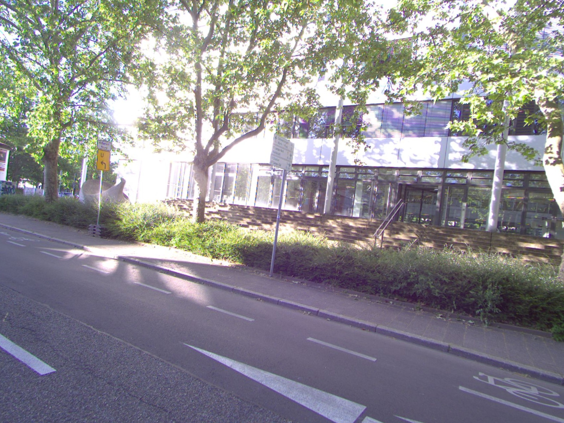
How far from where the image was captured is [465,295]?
23.8 ft

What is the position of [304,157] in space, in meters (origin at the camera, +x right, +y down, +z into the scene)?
(1.49, -3.52, 23.79)

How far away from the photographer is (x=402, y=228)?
15.8 meters

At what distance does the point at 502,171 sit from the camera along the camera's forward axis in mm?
14723

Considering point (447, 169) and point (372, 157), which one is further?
point (372, 157)

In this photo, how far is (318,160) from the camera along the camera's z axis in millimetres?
23214

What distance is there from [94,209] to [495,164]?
19058 mm

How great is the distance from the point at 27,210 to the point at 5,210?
2.52 metres

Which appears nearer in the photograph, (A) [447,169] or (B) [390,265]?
(B) [390,265]

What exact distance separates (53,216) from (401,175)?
19838 millimetres

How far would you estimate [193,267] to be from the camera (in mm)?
9225

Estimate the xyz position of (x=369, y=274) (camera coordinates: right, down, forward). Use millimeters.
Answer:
(2094, 1449, 8319)

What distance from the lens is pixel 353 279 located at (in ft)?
27.8

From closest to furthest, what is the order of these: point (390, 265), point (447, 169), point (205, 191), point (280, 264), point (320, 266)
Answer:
point (390, 265), point (320, 266), point (280, 264), point (205, 191), point (447, 169)

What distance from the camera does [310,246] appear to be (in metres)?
10.1

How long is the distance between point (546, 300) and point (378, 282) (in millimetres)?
3120

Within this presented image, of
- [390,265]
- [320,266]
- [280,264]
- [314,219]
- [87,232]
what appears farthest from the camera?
[314,219]

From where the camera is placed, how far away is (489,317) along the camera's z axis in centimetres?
688

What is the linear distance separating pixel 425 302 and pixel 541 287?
2.07 meters

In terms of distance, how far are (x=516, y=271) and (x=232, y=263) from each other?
6942mm

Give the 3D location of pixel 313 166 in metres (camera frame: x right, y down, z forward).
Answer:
(2.13, -2.92, 23.63)

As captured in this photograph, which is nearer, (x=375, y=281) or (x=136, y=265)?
(x=375, y=281)

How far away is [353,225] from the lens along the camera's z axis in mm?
16847
